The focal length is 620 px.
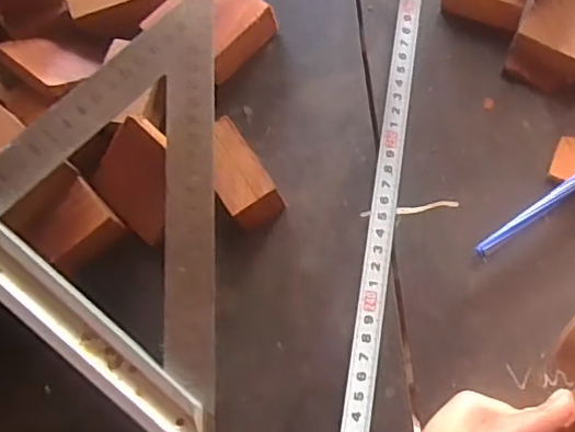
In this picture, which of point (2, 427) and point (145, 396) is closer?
point (145, 396)

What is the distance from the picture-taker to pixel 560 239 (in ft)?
1.119

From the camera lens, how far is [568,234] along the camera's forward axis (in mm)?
341

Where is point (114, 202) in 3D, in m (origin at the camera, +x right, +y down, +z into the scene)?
(-0.099, -0.009, 0.383)

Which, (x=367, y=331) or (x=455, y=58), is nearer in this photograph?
(x=367, y=331)

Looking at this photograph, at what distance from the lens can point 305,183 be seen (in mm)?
379

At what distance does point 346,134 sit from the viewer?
385 mm

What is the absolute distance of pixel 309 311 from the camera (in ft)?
1.179

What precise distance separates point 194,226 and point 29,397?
0.127m

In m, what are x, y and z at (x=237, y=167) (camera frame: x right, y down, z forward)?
(-0.027, -0.028, 0.351)

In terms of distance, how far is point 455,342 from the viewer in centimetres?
33.8

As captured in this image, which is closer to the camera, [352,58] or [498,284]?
[498,284]

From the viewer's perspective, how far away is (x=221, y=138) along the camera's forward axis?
356mm

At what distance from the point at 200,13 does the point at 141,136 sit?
0.077 meters

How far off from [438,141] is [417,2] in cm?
10.4

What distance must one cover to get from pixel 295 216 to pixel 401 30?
144 millimetres

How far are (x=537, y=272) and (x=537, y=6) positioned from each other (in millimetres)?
166

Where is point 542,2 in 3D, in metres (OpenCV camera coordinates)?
(0.159, -0.133, 0.358)

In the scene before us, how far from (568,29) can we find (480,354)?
202mm

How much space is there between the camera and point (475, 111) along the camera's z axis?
375 millimetres

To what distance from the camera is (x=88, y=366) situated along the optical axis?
33.0cm
